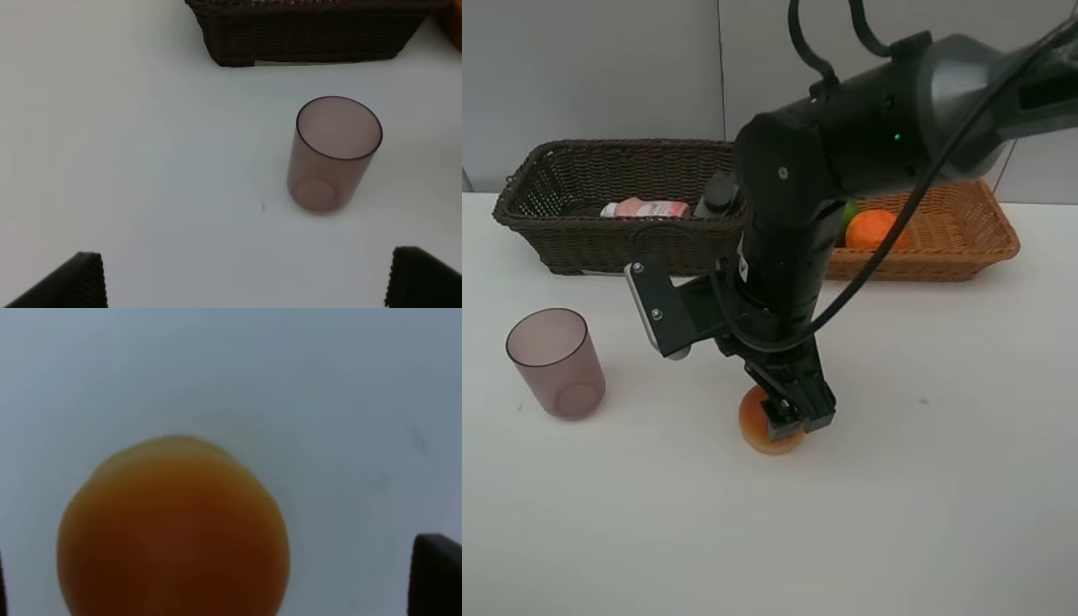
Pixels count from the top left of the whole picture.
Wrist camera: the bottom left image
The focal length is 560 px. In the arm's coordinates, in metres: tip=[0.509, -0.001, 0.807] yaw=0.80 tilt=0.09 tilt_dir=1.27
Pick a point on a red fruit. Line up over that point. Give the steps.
Red fruit: pixel (174, 539)
Spot straight below the gripper: (194, 534)
Offset right in the picture ≈ -0.005 m
Offset up in the picture ≈ -0.001 m
Picture right, in the arm's axes = (cos(yaw), sin(yaw)) = (cos(0.80), sin(0.80)) = (0.697, 0.717)
Picture up, in the arm's axes = (-sin(yaw), cos(yaw)) = (-0.717, 0.697)
Move = offset right · picture right + offset up · picture up = -0.005 · (0.697, 0.717) + (-0.001) · (-0.717, 0.697) = (-0.003, -0.004) m
Goal = tip + move = (0.509, -0.001) + (-0.003, -0.004) = (0.506, -0.005) m
Distance to move = √((-0.003)² + (-0.004)²) = 0.005 m
Already lined up (within 0.02 m)? 0.005 < 0.02, so yes
